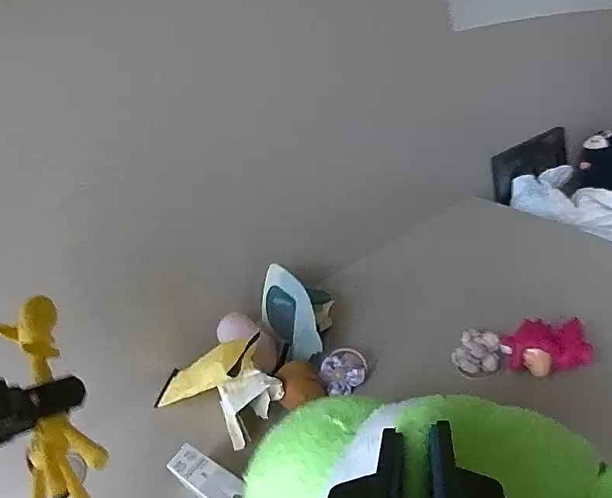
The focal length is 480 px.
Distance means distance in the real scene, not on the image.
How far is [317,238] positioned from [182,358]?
191 millimetres

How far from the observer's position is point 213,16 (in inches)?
15.37

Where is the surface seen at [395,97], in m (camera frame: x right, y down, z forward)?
(0.092, -0.170, 0.505)

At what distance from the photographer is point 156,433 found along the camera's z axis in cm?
40.9

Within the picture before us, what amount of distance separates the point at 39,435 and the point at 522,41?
675 mm

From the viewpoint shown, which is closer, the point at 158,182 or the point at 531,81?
the point at 158,182

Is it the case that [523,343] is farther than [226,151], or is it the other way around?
[226,151]

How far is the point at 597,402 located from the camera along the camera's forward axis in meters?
0.276

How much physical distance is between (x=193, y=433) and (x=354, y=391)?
0.152 m

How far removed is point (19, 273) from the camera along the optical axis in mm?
373

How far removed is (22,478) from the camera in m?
0.409

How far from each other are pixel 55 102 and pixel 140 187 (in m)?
0.114

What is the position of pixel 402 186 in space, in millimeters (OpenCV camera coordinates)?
(110, -74, 545)

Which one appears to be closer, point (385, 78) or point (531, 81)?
point (385, 78)

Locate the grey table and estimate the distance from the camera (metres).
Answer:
(610, 294), 0.360 metres

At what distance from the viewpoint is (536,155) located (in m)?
0.628

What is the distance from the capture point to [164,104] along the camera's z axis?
0.397 m

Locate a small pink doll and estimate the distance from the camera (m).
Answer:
(542, 346), 0.299 m

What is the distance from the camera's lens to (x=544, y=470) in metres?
0.098
